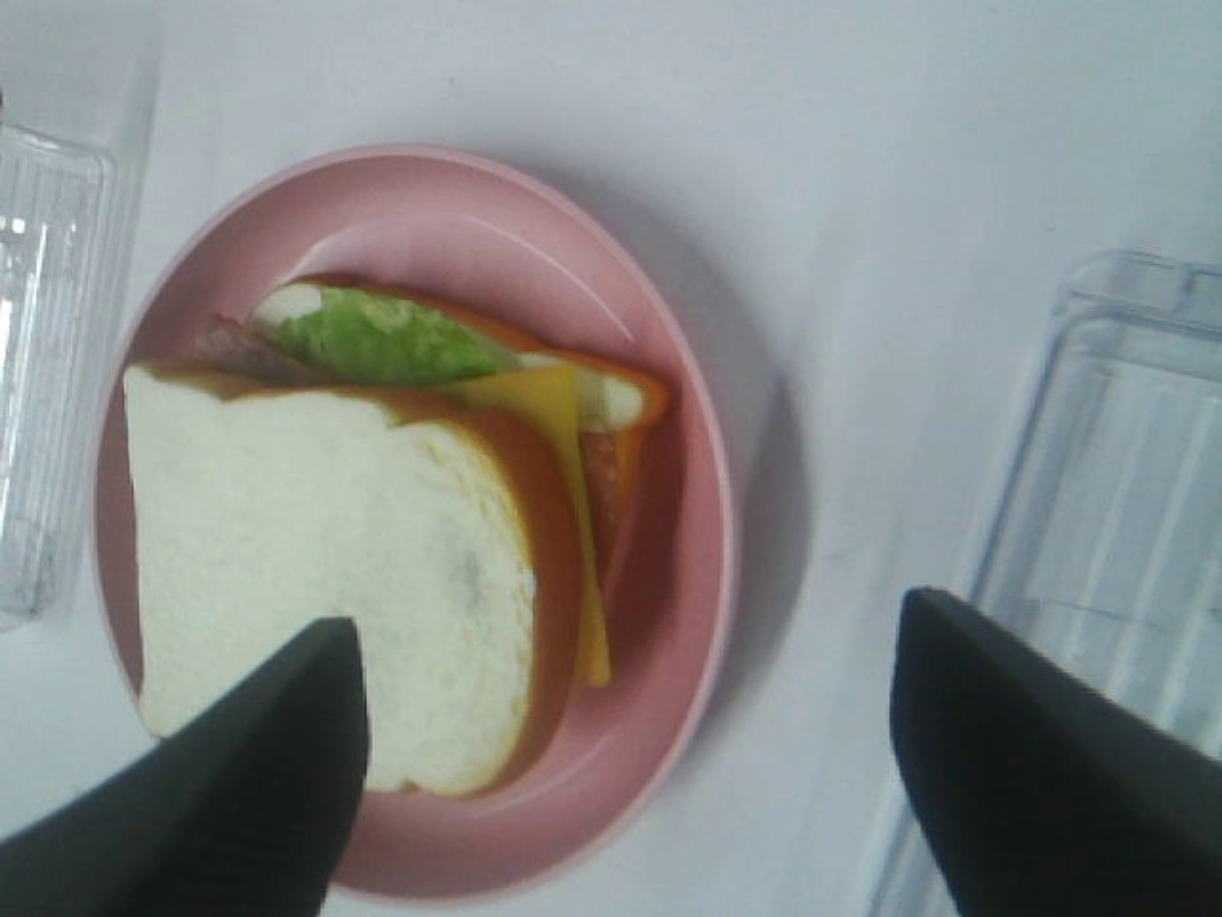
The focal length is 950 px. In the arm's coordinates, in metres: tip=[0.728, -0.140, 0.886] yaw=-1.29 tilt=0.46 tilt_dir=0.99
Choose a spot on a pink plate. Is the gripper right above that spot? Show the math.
Pink plate: at (451, 224)
Spot straight below the gripper: (747, 547)
Offset right in the image ≈ -0.087 m
Offset up in the image ≈ 0.083 m
Image right, in the arm's axes = (cos(yaw), sin(yaw)) = (cos(-1.29), sin(-1.29)) = (0.277, -0.961)
Image up, in the arm's axes = (-sin(yaw), cos(yaw)) = (0.961, 0.277)
Move = offset right × image right + offset up × image up = -0.087 × (0.277, -0.961) + 0.083 × (0.961, 0.277) = (0.056, 0.107) m
Goal = tip + move = (0.728, -0.140) + (0.056, 0.107) = (0.784, -0.033) m
Distance to move = √(0.056² + 0.107²) = 0.121 m
Lined up (within 0.02 m)? 0.121 ≥ 0.02, so no
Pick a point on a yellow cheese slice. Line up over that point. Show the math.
Yellow cheese slice: at (541, 396)
Spot straight below the gripper: (747, 547)
Offset right in the image ≈ -0.049 m
Offset up in the image ≈ 0.035 m
Image right, in the arm's axes = (cos(yaw), sin(yaw)) = (cos(-1.29), sin(-1.29)) = (0.277, -0.961)
Image up, in the arm's axes = (-sin(yaw), cos(yaw)) = (0.961, 0.277)
Move = offset right × image right + offset up × image up = -0.049 × (0.277, -0.961) + 0.035 × (0.961, 0.277) = (0.020, 0.057) m
Goal = tip + move = (0.728, -0.140) + (0.020, 0.057) = (0.748, -0.083) m
Distance to move = √(0.020² + 0.057²) = 0.060 m
Lined up before the move (within 0.02 m)? 0.060 ≥ 0.02, so no
